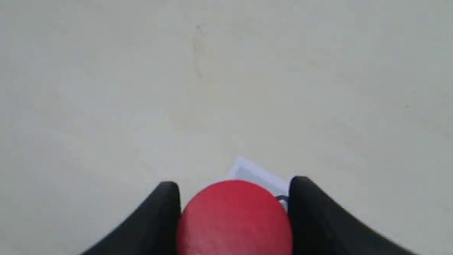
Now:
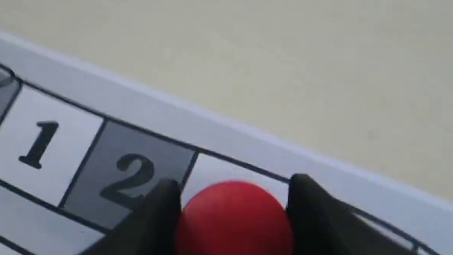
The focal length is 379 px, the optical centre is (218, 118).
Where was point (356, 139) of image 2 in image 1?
out of view
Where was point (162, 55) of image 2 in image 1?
out of view
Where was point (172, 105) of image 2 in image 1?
out of view
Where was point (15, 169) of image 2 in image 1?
out of view
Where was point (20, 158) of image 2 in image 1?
out of view
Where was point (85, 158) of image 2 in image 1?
out of view
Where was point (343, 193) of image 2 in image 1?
out of view
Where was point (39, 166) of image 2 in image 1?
out of view
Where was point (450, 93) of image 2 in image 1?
out of view
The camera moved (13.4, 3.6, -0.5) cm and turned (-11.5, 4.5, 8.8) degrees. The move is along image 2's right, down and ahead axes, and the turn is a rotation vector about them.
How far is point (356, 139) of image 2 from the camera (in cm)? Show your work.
In image 1: out of view, so can't triangulate
Depth: about 16.5 cm
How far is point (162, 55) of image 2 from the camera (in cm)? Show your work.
In image 1: out of view, so can't triangulate
Depth: about 18.4 cm
